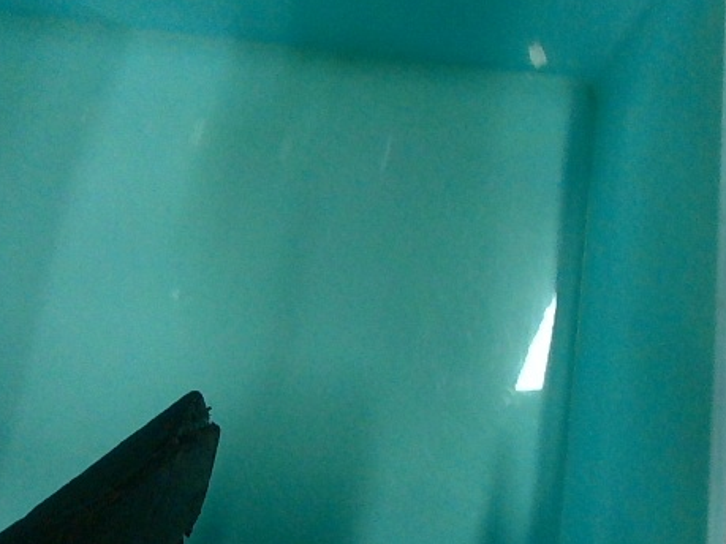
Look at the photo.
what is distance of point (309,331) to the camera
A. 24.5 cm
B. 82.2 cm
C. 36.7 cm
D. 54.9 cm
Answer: A
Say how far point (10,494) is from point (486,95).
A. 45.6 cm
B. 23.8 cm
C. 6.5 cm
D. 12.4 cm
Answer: B
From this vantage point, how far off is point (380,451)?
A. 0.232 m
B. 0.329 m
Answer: A
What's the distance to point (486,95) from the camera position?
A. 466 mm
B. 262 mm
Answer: B
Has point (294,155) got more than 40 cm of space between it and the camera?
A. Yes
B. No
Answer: B
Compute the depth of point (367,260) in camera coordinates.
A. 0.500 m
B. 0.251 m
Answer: B
